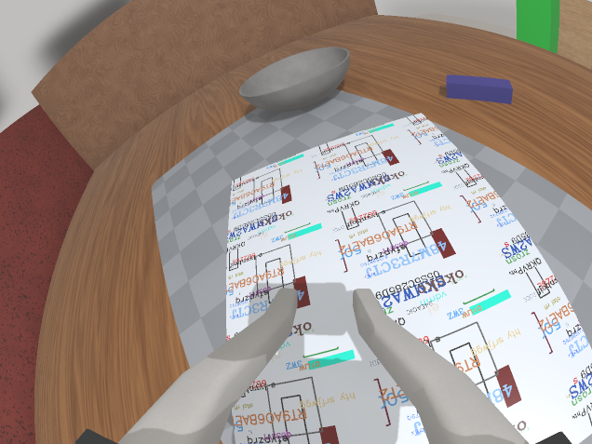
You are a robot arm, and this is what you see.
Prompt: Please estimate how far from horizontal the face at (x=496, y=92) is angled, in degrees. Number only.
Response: 89

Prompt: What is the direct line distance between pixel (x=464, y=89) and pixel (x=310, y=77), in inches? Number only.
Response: 9.0

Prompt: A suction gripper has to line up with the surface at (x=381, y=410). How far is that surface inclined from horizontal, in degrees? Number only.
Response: 0

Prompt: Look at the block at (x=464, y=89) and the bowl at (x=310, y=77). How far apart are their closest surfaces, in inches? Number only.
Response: 4.6

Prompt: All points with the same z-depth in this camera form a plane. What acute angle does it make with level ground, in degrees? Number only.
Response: 45

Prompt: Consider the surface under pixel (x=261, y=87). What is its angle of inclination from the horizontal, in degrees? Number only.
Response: 58

